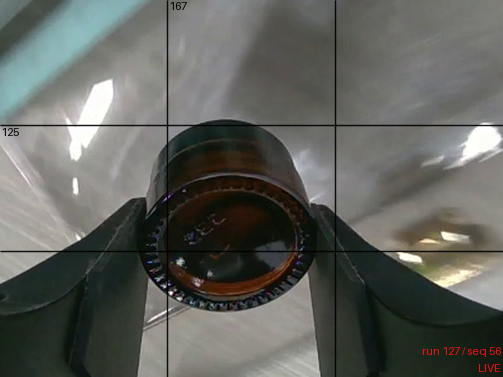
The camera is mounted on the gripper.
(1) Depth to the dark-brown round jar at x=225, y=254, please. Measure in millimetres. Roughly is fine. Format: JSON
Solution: {"estimate_mm": 130}
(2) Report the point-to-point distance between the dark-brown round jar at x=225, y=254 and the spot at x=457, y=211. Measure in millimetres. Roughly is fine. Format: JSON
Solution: {"estimate_mm": 122}
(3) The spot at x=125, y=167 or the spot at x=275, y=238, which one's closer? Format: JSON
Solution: {"estimate": "spot at x=275, y=238"}
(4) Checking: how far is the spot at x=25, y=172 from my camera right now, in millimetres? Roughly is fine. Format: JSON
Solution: {"estimate_mm": 250}
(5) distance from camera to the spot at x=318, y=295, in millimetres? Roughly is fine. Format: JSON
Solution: {"estimate_mm": 120}
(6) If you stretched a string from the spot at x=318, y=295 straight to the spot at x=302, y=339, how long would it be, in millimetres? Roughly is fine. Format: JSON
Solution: {"estimate_mm": 133}
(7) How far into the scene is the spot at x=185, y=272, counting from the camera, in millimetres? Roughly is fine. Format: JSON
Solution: {"estimate_mm": 131}
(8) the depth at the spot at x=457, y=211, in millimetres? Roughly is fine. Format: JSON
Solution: {"estimate_mm": 208}
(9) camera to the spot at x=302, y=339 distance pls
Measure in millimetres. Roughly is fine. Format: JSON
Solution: {"estimate_mm": 244}
